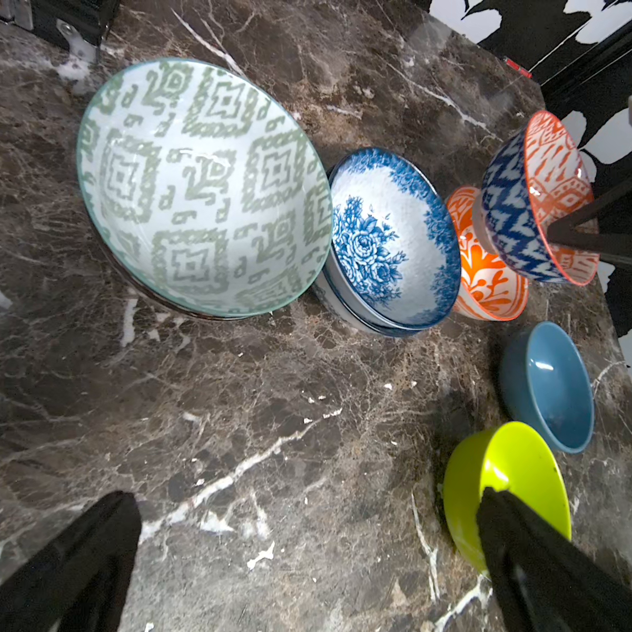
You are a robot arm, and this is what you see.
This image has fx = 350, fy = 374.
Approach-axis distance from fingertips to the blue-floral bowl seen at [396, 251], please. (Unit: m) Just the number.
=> 0.204
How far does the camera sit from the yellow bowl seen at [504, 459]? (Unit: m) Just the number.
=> 0.298
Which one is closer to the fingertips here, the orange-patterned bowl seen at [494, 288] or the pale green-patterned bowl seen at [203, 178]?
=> pale green-patterned bowl
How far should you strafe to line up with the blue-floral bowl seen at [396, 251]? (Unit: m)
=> right 0.069
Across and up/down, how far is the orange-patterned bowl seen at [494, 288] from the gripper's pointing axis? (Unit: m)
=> right 0.161 / down 0.037
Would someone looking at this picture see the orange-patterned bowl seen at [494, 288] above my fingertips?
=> yes
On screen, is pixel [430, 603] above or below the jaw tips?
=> below
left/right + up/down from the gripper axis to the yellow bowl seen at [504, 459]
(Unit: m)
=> right 0.166 / down 0.154
